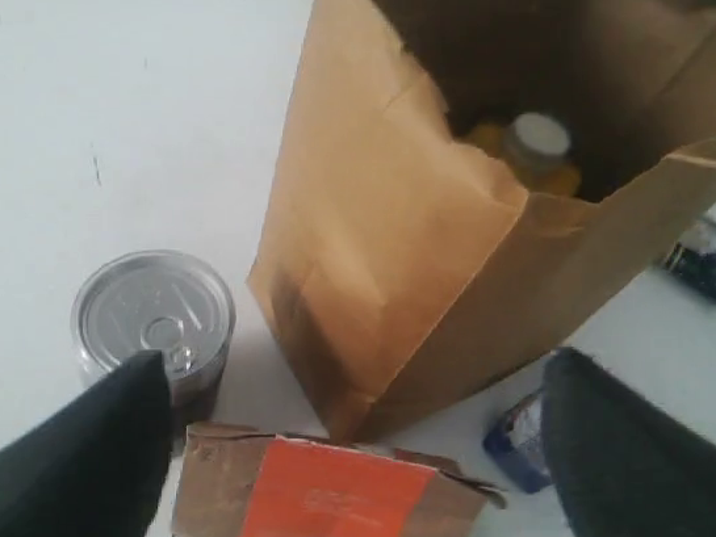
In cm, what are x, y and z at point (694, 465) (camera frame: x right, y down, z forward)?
(4.0, 2.3, 8.1)

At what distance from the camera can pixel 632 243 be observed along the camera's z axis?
0.991 ft

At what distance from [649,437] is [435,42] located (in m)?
0.343

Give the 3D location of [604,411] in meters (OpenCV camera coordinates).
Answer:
(0.035, 0.020, 0.095)

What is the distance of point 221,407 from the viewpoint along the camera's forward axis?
16.37 inches

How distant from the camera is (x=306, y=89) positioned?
0.299 metres

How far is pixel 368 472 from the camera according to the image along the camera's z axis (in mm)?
255

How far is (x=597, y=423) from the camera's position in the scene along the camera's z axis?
0.097 meters

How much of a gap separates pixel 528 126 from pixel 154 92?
328mm

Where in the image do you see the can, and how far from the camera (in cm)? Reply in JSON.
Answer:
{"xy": [155, 321], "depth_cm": 31.1}

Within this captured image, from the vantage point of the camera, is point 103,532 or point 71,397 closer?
point 103,532

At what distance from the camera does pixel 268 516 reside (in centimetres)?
27.7

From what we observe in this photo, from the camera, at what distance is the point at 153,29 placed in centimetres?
60.3

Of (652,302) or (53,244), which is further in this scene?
(652,302)

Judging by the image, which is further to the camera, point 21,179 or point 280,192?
point 21,179

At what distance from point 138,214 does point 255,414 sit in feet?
0.578

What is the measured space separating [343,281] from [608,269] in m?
0.132

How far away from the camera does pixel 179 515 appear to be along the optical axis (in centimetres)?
27.7
